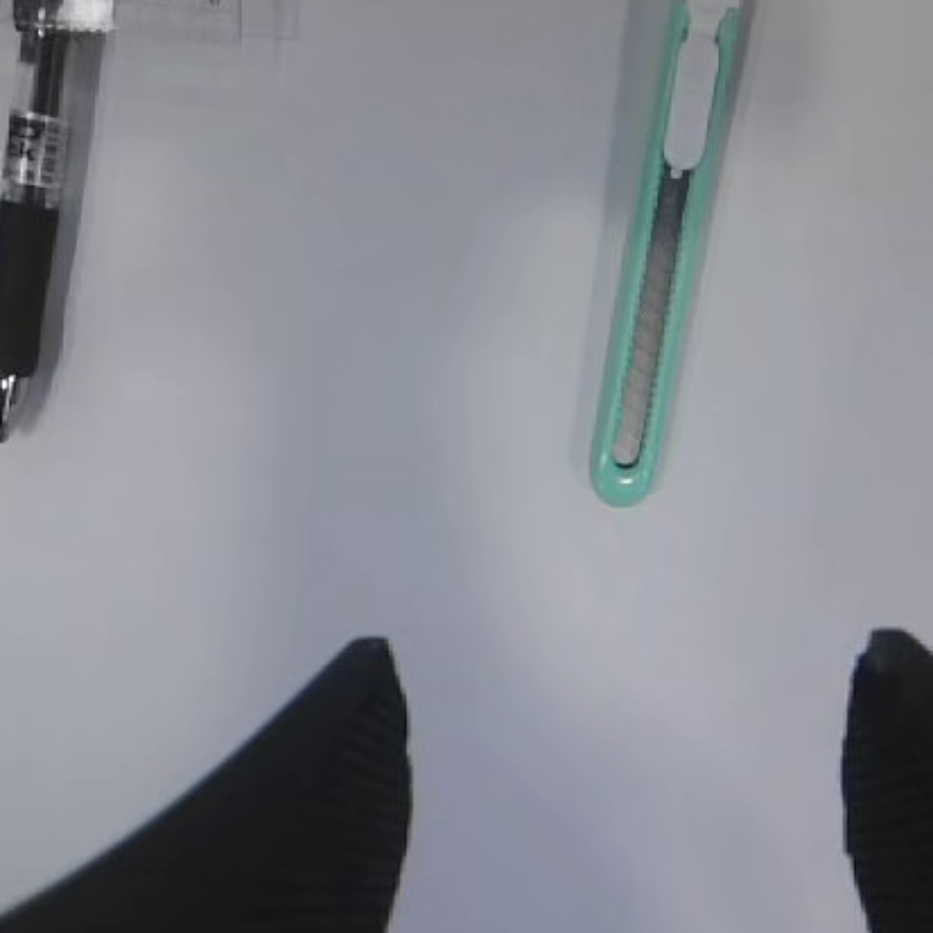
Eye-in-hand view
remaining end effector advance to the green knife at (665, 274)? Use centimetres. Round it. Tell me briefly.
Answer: 15 cm along the approach axis.
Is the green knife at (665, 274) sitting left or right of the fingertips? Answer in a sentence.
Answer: Pretty sure it's right.
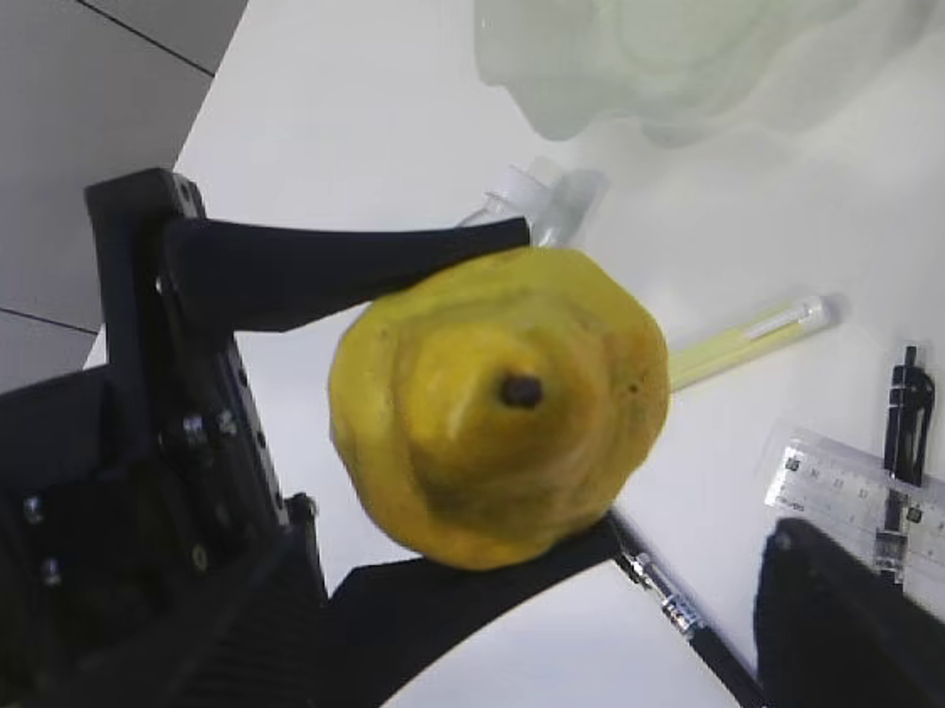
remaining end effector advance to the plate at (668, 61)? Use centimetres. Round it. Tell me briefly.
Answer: 36 cm along the approach axis.
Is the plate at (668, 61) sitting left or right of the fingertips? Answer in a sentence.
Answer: Pretty sure it's right.
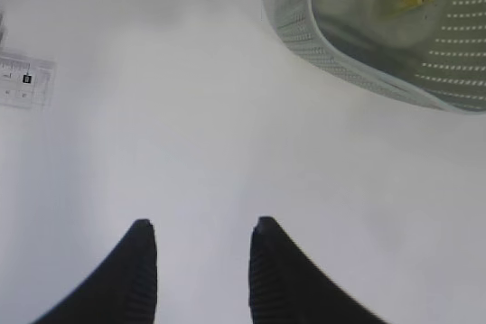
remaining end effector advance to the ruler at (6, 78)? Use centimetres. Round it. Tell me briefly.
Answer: 18 cm along the approach axis.
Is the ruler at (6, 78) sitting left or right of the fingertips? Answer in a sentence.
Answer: Pretty sure it's left.
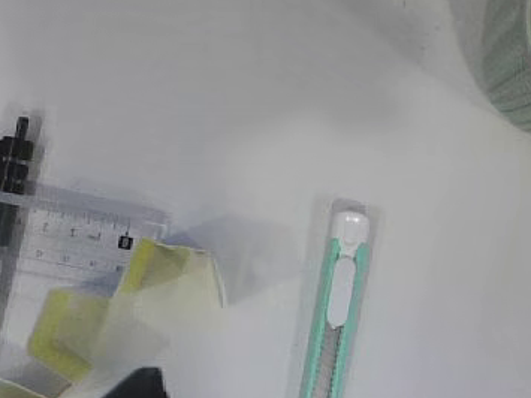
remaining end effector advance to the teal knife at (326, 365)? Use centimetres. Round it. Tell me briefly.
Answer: 16 cm along the approach axis.
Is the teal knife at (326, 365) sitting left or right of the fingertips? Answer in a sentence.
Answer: Pretty sure it's left.
